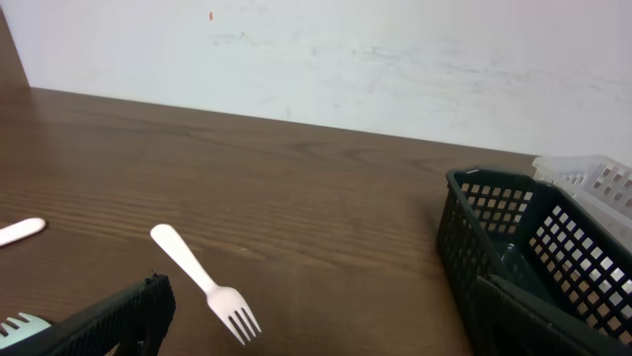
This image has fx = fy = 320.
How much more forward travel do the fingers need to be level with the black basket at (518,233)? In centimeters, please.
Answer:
23.2
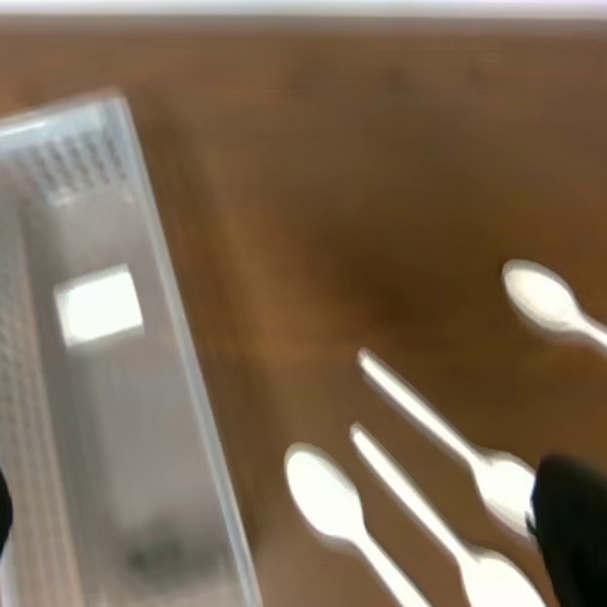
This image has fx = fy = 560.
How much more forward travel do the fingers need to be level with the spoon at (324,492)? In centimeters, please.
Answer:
21.5
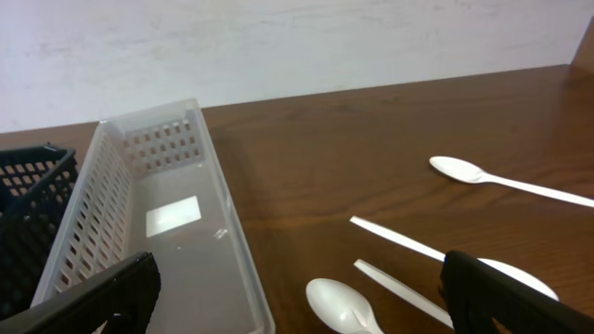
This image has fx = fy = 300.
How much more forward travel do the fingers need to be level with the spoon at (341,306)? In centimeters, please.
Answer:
10.0
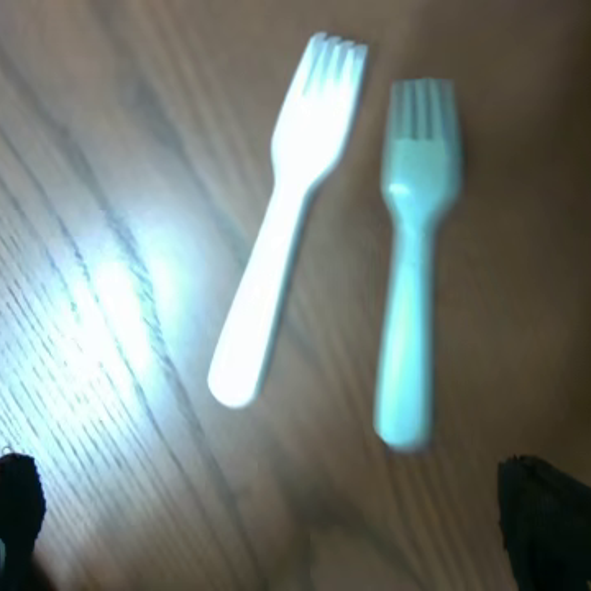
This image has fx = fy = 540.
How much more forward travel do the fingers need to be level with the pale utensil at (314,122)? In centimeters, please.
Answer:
15.5
